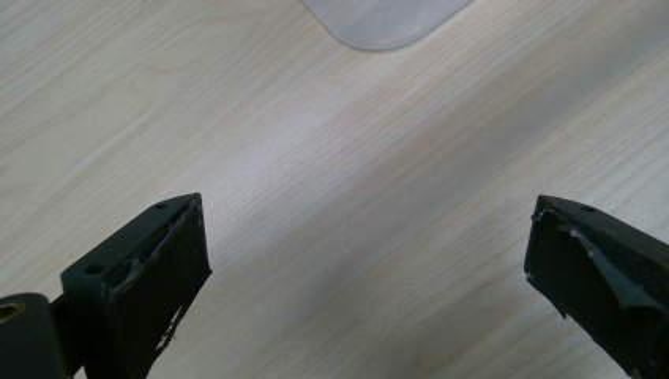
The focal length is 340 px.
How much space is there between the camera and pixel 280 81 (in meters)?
0.156

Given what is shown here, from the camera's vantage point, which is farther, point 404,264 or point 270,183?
point 270,183

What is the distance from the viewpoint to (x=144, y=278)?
0.066m

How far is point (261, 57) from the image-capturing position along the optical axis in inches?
6.39

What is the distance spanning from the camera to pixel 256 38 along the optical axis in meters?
0.166

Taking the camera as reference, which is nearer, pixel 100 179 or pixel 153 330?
pixel 153 330

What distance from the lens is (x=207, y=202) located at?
150 mm

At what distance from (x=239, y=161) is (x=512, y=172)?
0.360 feet

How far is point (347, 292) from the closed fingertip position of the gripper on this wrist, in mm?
34

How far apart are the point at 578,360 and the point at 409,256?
0.059m

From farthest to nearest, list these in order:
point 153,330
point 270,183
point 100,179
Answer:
point 100,179
point 270,183
point 153,330

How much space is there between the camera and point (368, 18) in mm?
153

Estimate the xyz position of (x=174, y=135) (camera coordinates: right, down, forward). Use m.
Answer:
(-0.076, -0.026, 0.162)

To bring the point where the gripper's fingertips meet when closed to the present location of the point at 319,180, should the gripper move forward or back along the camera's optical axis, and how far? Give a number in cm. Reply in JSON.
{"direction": "forward", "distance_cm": 2.7}

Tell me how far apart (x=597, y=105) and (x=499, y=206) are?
51mm

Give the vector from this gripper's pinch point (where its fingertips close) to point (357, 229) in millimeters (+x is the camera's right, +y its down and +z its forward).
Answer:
(-1, 8, 18)

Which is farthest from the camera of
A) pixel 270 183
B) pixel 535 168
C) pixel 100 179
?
pixel 100 179

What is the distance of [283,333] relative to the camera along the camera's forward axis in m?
0.129

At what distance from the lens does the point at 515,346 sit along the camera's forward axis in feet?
0.358

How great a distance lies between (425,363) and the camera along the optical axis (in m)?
0.116

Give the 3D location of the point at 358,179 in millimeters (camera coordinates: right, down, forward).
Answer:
(10, -4, 136)

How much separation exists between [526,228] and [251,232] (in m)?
0.103

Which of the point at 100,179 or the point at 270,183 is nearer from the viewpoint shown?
the point at 270,183

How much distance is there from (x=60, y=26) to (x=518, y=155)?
0.254 meters

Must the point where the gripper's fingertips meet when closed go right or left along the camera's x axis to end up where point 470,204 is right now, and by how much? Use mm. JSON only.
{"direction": "right", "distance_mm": 39}

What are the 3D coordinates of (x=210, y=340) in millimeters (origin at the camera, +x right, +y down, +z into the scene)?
(-49, 60, 135)

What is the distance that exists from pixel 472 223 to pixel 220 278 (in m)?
0.101
